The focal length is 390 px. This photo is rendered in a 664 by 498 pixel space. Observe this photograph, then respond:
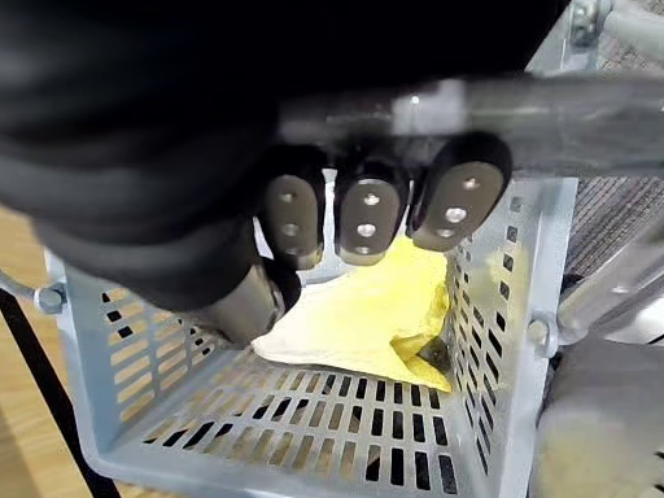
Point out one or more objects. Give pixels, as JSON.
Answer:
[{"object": "basket", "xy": [501, 384]}, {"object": "leafy vegetable", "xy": [372, 326]}]

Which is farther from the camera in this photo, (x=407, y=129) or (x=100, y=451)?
(x=100, y=451)

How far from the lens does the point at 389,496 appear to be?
227 mm

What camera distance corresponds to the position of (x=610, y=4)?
143 millimetres

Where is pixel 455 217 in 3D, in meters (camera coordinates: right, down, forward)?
(0.026, -0.006, 0.086)

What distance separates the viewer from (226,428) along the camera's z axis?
0.27 metres

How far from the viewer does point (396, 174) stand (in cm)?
7.9

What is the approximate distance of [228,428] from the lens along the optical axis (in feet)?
0.88

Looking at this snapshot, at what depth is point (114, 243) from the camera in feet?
0.20

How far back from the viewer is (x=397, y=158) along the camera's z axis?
3.14 inches

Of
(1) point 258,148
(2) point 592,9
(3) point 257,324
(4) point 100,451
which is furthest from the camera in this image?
(4) point 100,451

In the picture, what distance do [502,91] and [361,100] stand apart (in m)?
0.02

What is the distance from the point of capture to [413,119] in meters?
0.07

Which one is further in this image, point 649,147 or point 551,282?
point 551,282

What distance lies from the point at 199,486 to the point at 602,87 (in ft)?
0.91

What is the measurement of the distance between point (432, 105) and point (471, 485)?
0.24 m

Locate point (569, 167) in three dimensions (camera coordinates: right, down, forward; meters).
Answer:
(0.045, -0.015, 0.081)

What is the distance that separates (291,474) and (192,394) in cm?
10.3
